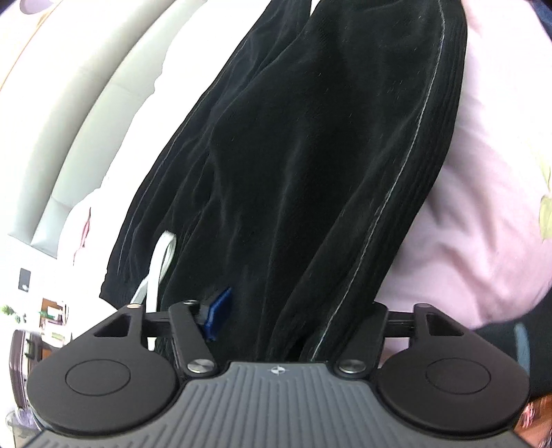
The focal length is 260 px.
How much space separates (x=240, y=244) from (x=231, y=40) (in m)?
0.66

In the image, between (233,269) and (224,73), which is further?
(224,73)

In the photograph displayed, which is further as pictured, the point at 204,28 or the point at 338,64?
the point at 204,28

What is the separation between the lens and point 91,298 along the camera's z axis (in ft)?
1.85

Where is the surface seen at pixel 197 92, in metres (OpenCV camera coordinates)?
(-0.198, -0.341, 0.552)

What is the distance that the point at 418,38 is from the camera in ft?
0.48

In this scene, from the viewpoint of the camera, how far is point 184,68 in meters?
0.78

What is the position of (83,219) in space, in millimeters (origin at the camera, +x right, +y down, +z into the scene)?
(-763, -45, 804)

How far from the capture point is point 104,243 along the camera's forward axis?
2.030 feet

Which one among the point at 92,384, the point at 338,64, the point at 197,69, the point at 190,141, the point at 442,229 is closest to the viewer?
the point at 92,384

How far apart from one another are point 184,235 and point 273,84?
0.20 m

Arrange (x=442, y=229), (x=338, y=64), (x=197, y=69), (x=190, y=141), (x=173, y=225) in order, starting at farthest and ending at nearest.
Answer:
(x=197, y=69)
(x=190, y=141)
(x=173, y=225)
(x=338, y=64)
(x=442, y=229)

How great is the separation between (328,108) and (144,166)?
55.1 centimetres

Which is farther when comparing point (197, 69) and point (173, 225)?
point (197, 69)

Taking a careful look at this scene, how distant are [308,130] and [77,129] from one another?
1.33 metres

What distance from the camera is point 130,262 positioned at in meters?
0.35

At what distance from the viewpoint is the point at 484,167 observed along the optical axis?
0.11 metres

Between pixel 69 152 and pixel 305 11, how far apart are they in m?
1.26

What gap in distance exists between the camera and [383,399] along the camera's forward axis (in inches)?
1.85

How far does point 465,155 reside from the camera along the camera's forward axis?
0.403 ft

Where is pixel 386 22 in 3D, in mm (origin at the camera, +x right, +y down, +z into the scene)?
(111, -212, 180)

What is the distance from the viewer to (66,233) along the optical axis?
0.78 meters

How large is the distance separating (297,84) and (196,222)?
0.18 metres
